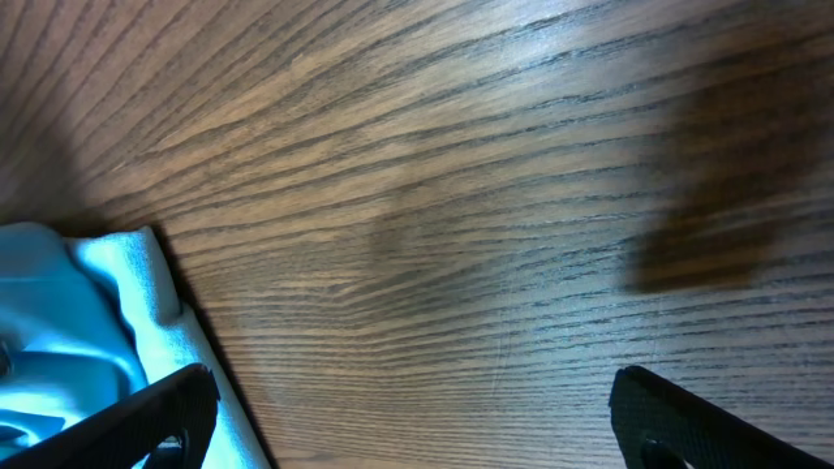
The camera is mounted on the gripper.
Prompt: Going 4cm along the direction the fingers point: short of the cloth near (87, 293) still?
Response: yes

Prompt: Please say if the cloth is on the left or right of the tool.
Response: The answer is left.

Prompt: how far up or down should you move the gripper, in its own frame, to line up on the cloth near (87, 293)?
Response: Move the gripper 3.7cm down.

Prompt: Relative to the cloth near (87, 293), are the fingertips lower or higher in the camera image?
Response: The fingertips are lower in the camera image.

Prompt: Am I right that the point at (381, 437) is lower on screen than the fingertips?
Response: Yes.

